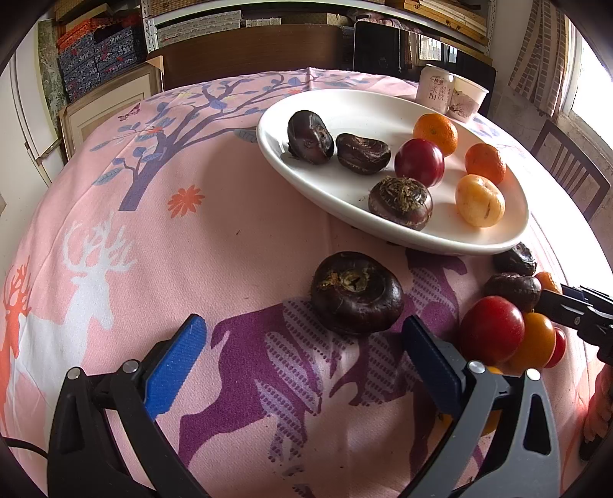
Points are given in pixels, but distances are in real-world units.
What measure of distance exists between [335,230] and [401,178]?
55 millimetres

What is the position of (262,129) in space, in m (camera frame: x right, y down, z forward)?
(-0.031, -0.091, 0.158)

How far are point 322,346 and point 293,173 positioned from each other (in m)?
0.091

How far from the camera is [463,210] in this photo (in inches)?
5.48

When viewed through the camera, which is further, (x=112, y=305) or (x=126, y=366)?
(x=112, y=305)

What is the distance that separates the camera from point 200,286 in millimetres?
124

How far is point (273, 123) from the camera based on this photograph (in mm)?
178

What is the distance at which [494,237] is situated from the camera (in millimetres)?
129

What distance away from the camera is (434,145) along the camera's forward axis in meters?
0.145

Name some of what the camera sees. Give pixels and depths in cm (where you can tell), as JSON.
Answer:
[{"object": "bright window", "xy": [590, 77]}, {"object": "dark water chestnut", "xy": [356, 293]}, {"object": "wooden chair", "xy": [571, 172]}, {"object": "printed pink tablecloth", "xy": [230, 245], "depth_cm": 14.1}]

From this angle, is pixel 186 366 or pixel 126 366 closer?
pixel 126 366

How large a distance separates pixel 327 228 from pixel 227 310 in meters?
0.079

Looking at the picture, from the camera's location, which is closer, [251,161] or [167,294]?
[167,294]

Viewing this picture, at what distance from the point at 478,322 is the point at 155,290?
0.177 metres

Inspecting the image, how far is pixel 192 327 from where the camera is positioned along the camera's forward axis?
0.096m

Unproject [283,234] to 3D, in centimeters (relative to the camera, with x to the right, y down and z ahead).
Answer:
(-1.3, -1.1, 14.7)

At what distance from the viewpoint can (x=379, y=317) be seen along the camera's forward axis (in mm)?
100

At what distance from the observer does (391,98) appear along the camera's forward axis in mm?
246
